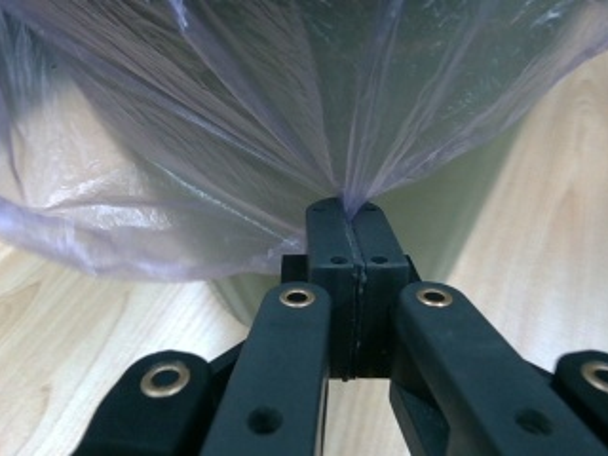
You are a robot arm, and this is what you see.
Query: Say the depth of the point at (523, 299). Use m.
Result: 0.229
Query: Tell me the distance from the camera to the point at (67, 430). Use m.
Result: 0.205
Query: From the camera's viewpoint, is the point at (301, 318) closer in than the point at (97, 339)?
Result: yes
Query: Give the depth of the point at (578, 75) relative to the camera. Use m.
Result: 0.375
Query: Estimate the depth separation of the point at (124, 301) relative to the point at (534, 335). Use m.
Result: 0.039
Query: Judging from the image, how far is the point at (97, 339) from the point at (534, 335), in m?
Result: 0.241
